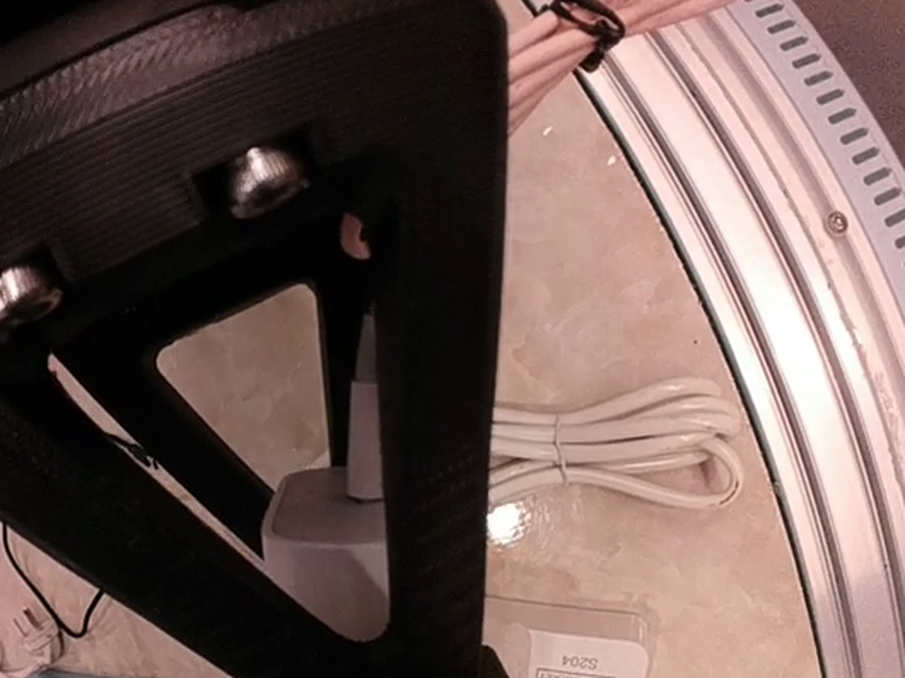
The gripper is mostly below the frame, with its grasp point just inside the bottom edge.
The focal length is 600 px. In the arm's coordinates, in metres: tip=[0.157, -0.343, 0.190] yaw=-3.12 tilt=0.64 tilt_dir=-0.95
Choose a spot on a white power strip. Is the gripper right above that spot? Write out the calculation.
White power strip: at (576, 665)
Where the gripper would land: (375, 675)
Gap right in the image: about 0.026 m
Gap up in the image: about -0.063 m
Image right, in the arm's axes = (cos(yaw), sin(yaw)) = (cos(-3.12), sin(-3.12)) = (-1.000, -0.022)
Image up, in the arm's axes = (-sin(yaw), cos(yaw)) = (0.022, -1.000)
Move = gap right * image right + gap up * image up = 0.026 * (-1.000, -0.022) + (-0.063) * (0.022, -1.000) = (-0.027, 0.062) m
Goal = tip + move = (0.157, -0.343) + (-0.027, 0.062) = (0.130, -0.281) m
Length of the move = sqrt((-0.027)^2 + 0.062^2) = 0.068 m
Lined up (within 0.02 m)? 0.068 >= 0.02, so no
